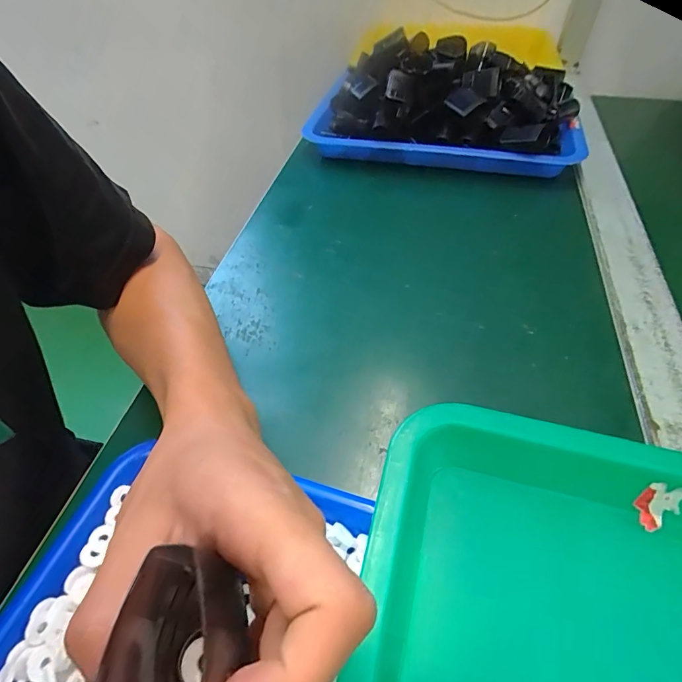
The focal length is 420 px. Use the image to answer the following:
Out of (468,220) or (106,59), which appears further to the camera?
(106,59)

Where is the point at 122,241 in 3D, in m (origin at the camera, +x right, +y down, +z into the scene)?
(-0.144, -0.066, 0.279)

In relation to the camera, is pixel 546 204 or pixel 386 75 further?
pixel 386 75

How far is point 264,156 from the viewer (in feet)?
3.72

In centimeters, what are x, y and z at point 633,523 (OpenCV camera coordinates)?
(14.5, 9.1, 20.9)

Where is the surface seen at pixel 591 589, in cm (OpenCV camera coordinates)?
(12.1, 12.0, 20.4)

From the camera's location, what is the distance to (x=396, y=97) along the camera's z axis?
1.657 ft

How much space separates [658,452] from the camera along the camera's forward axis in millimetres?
204

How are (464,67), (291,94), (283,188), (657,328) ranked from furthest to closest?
(291,94)
(464,67)
(283,188)
(657,328)

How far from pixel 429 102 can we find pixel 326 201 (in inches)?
7.54

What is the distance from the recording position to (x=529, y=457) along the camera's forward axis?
8.42 inches

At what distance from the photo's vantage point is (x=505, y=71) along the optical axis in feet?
1.79

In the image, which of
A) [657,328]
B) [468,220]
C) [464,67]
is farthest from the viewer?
[464,67]

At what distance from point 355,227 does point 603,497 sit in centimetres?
32.3

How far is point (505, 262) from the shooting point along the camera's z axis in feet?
1.30

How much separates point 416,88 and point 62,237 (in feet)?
1.46

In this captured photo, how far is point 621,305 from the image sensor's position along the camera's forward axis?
1.159ft

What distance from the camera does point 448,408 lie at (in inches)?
8.70

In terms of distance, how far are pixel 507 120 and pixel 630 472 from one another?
45.8cm

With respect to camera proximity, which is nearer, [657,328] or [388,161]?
[657,328]

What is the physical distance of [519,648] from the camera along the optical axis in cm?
20.3

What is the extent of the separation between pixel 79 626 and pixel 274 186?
0.47 metres

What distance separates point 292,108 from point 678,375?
3.111 feet
